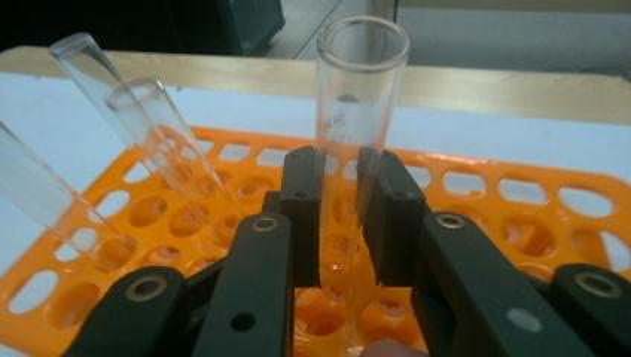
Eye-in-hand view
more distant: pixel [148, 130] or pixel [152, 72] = pixel [152, 72]
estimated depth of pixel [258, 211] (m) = 0.135
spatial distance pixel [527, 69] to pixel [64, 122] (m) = 1.714
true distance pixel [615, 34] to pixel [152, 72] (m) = 2.107
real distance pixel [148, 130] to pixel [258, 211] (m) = 0.058
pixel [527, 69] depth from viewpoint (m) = 1.449
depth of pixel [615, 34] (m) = 1.566
